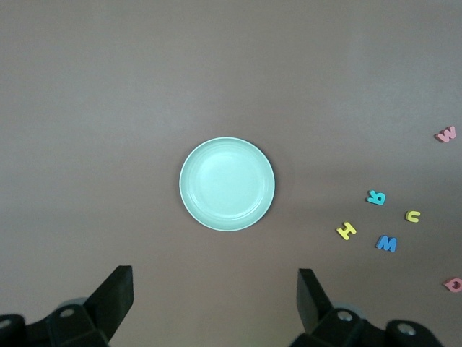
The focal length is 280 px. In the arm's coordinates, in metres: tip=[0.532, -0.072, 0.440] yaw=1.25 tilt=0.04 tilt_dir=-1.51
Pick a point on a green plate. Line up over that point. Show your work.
Green plate: pixel (227, 176)
Going straight down, the gripper lands at: (237, 183)
Gap right in the picture ≈ -0.022 m
Gap up in the picture ≈ 0.016 m
Picture right, in the arm's axes = (cos(yaw), sin(yaw)) = (cos(1.25), sin(1.25)) = (0.315, 0.949)
Picture up, in the arm's axes = (-sin(yaw), cos(yaw)) = (-0.949, 0.315)
Move = gap right * picture right + gap up * picture up = -0.022 * (0.315, 0.949) + 0.016 * (-0.949, 0.315) = (-0.022, -0.016) m
Target = tip + move = (0.532, -0.072) + (-0.022, -0.016) = (0.510, -0.088) m
Length of the move = sqrt((-0.022)^2 + (-0.016)^2) = 0.027 m
Lined up already (within 0.02 m)? 0.027 >= 0.02, so no
